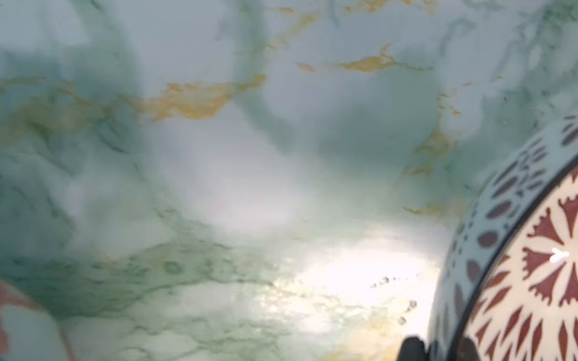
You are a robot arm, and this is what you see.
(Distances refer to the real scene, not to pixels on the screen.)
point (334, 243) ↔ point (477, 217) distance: 8.0 cm.
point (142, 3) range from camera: 15.1 cm.
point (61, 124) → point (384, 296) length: 11.4 cm.
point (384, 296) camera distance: 17.2 cm.
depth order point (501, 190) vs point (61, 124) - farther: Point (61, 124).
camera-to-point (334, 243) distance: 16.8 cm.
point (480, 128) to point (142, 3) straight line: 11.5 cm.
